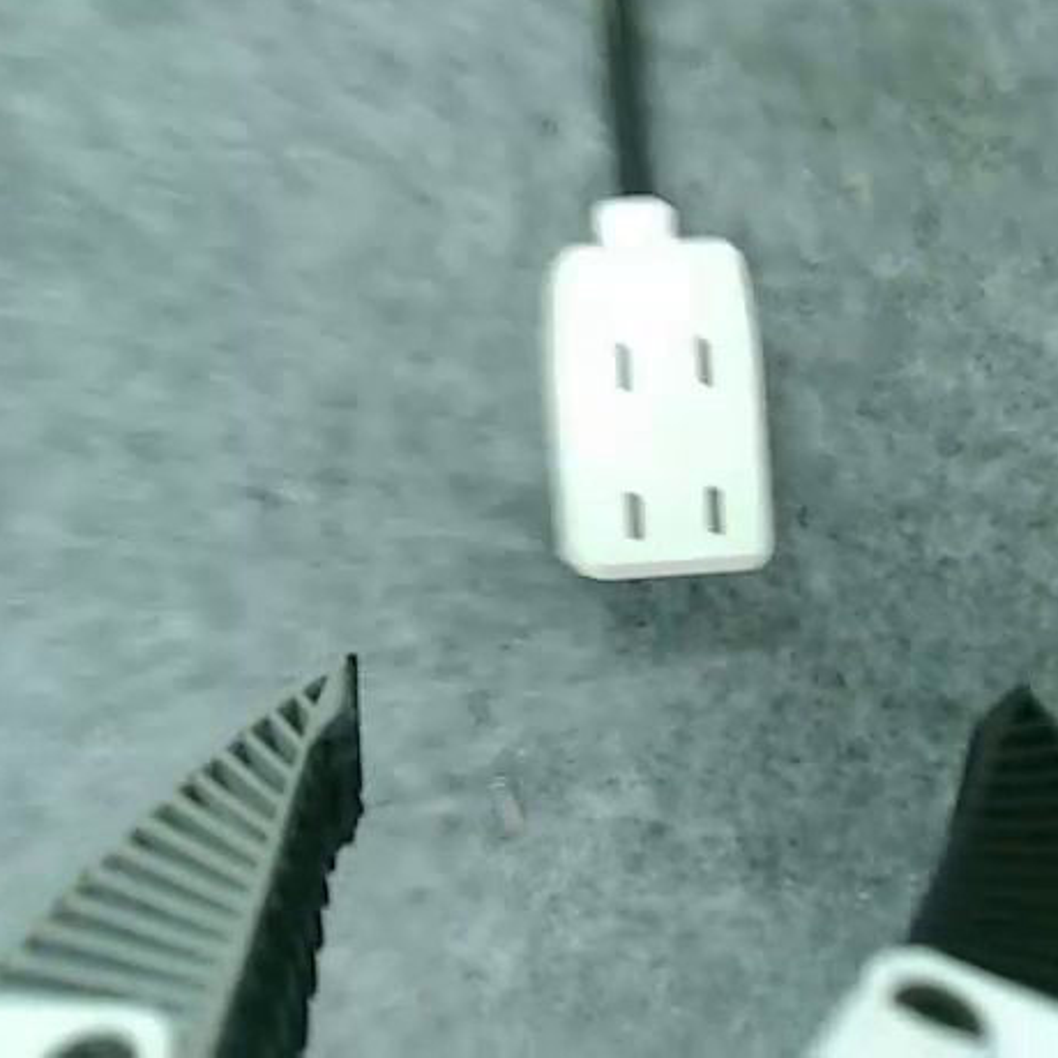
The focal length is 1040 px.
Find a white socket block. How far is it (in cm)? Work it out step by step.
Position in the image: (658, 413)
Endpoints: (644, 199), (666, 574)
Apparent size = √((666 − 644)² + (574 − 199)²) = 376 px
Real size ≈ 5.8 cm
Depth = focal length × real size / apparent size = 1040 × 5.8 / 376 = 16.0 cm
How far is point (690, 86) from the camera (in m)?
0.173
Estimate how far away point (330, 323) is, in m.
0.174
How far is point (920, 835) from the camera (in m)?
0.176
